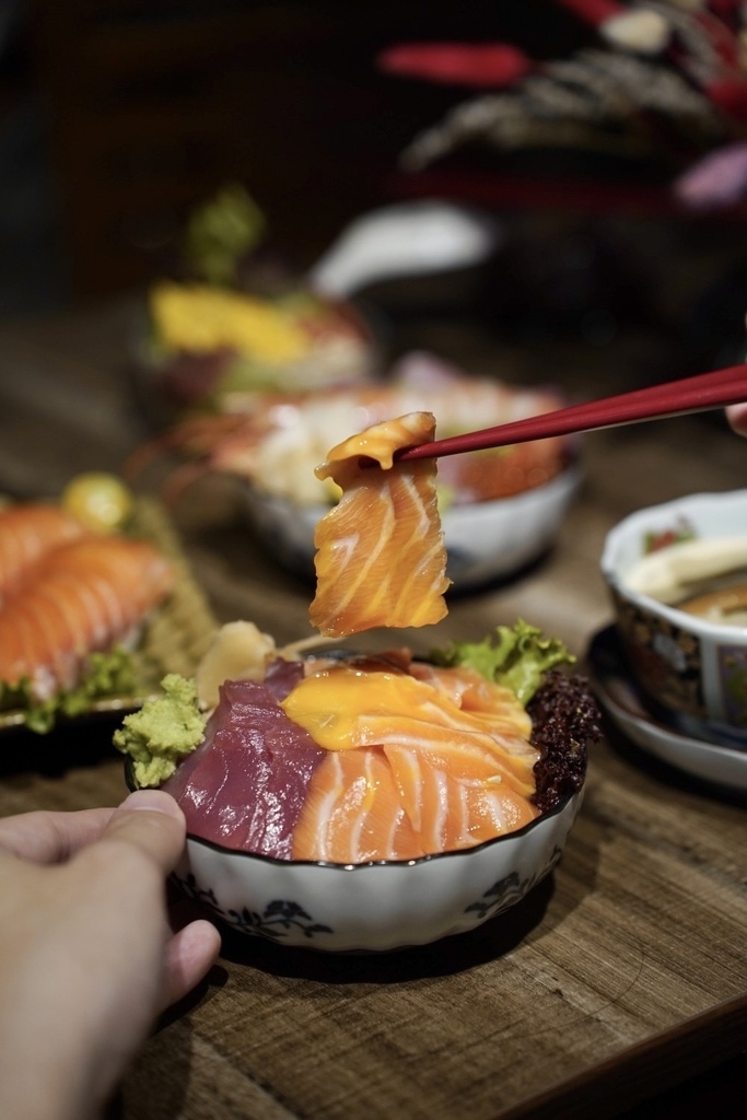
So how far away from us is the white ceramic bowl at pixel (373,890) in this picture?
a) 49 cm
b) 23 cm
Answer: a) 49 cm
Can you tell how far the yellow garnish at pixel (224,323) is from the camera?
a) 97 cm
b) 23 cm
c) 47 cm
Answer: a) 97 cm
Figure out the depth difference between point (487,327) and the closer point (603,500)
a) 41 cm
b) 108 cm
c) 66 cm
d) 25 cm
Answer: d) 25 cm
